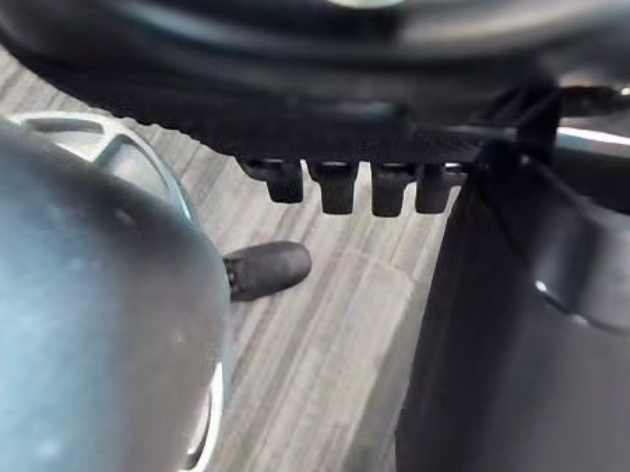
Can you tell how much farther the camera is from the spot at pixel (215, 180) than from the spot at pixel (404, 159)? Answer: My estimate is 51.1cm.
What is the distance between the camera and the spot at pixel (323, 387)? Answer: Roughly 60.1cm.
Distance between the spot at pixel (215, 180) and the spot at pixel (442, 293) please Answer: The distance is about 56.1cm.
Guess how far the spot at pixel (284, 428) is from the lens. Answer: Depth: 58.8cm.
